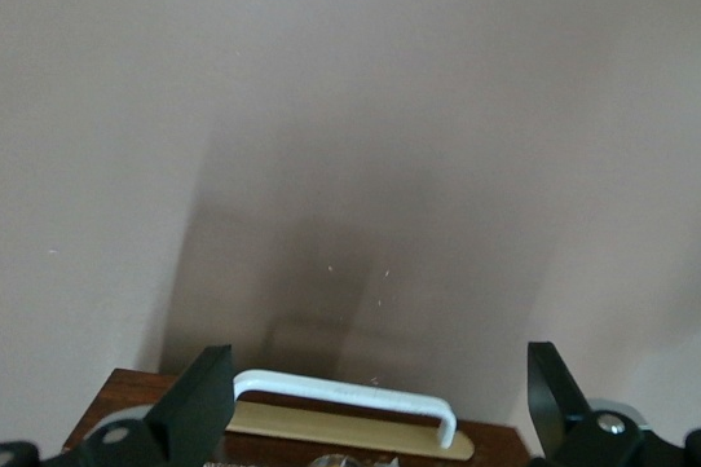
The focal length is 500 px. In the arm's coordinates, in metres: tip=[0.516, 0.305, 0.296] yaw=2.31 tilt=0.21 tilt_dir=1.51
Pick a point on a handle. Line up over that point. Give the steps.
Handle: at (347, 397)
Where the gripper would land: (349, 152)
Error right in the picture: about -0.013 m
Error up in the picture: about -0.139 m
Picture right, in the arm's axes = (cos(yaw), sin(yaw)) = (cos(2.31), sin(2.31)) = (-0.674, 0.739)
Picture up, in the arm's axes = (-sin(yaw), cos(yaw)) = (-0.739, -0.674)
Move = error right * picture right + error up * picture up = -0.013 * (-0.674, 0.739) + (-0.139) * (-0.739, -0.674) = (0.111, 0.084) m
New position = tip + move = (0.516, 0.305) + (0.111, 0.084) = (0.627, 0.389) m
Length of the move = sqrt(0.111^2 + 0.084^2) = 0.139 m
Lined up before moving (within 0.02 m)? 0.139 >= 0.02, so no
